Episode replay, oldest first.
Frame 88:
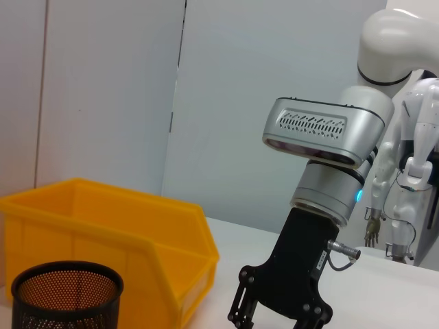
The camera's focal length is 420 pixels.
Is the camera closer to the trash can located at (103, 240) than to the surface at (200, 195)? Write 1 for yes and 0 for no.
1
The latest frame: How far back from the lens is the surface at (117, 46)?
0.639 m
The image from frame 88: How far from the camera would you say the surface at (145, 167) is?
0.819 m
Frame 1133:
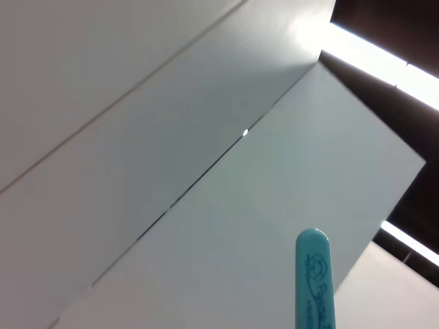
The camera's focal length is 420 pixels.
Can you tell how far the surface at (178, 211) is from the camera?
0.923 m
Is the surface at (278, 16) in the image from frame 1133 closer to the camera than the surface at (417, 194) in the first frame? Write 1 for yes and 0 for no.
1
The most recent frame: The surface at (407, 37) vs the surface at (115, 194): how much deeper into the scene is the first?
1.143 m
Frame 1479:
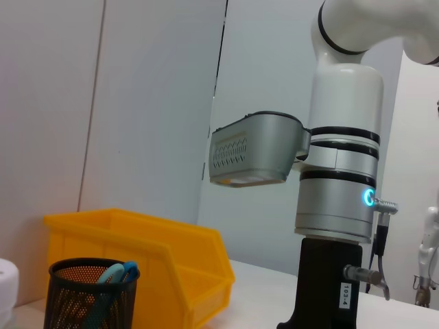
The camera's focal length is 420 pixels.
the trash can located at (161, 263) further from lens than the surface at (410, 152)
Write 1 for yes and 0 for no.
0
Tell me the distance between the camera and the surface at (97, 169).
0.638 m
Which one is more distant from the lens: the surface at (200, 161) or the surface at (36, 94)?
the surface at (200, 161)
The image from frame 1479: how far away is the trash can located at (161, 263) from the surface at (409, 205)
2.355 m
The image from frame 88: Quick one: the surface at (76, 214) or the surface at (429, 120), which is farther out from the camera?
the surface at (429, 120)
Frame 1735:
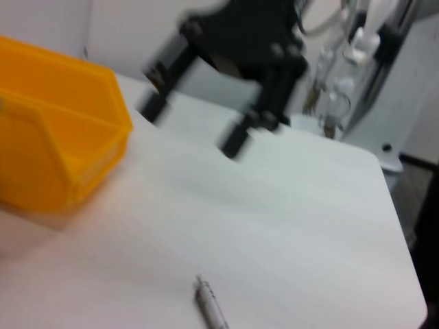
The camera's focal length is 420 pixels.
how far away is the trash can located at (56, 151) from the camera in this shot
0.357 m
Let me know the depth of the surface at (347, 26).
2.067 m
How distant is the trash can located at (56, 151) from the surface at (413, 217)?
2.222 m
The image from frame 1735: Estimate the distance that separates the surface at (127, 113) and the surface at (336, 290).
0.296 m
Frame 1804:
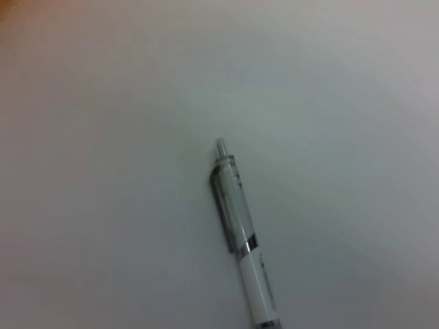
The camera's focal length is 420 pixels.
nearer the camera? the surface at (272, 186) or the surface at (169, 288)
the surface at (169, 288)
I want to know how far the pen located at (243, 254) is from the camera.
0.203 m
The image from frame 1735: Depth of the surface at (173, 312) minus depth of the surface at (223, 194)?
-0.176 m
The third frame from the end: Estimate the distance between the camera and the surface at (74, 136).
0.583 m
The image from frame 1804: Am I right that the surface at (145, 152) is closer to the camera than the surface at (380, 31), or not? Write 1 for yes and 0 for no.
1
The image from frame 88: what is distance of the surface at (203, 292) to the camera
0.491 m
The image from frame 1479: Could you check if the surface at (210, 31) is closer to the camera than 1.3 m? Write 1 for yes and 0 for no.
1
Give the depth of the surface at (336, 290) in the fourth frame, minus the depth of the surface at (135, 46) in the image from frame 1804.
0.175 m
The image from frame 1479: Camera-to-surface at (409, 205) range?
2.481 m
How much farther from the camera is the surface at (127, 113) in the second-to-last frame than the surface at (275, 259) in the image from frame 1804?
0.271 m
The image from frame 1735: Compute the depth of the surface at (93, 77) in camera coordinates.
0.462 m
